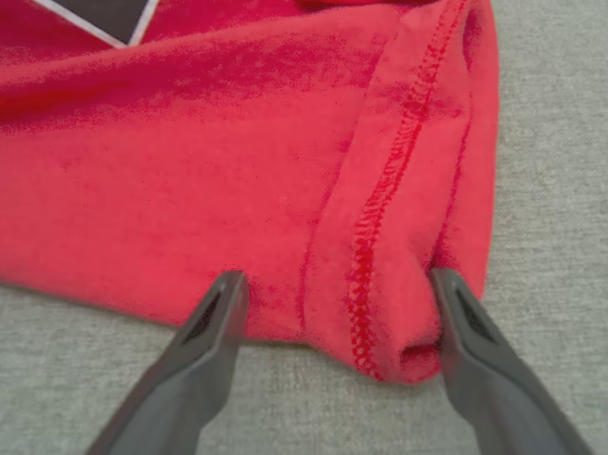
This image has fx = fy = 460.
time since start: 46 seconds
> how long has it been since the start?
it's been 46 seconds since the start.
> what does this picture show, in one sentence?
a close-up of a gripper's two dark fingers around the folded, stitched edge of a red cloth on a grey surface.
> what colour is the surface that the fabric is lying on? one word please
grey
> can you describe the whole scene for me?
a red piece of fabric with a stitched hem is lying on a grey, woven-looking surface. two dark gripper fingers come in from the bottom, on either side of a folded corner of the fabric. at the top left there's a black patch with a white border on the fabric.
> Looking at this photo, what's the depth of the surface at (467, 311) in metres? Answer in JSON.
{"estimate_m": 0.091}
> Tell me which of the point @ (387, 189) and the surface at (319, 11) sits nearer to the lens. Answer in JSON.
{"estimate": "point @ (387, 189)"}
